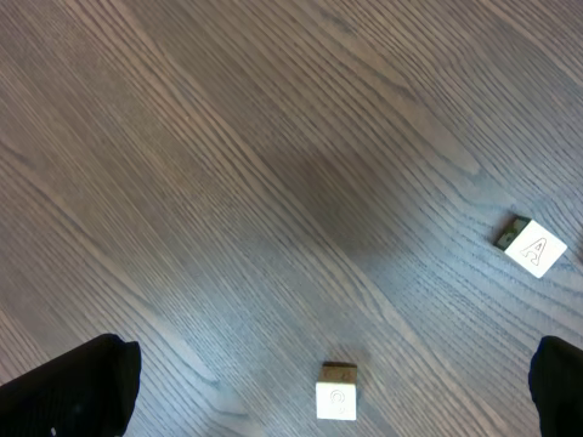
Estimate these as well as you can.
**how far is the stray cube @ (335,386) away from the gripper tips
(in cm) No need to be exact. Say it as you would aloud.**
Twenty-three centimetres.

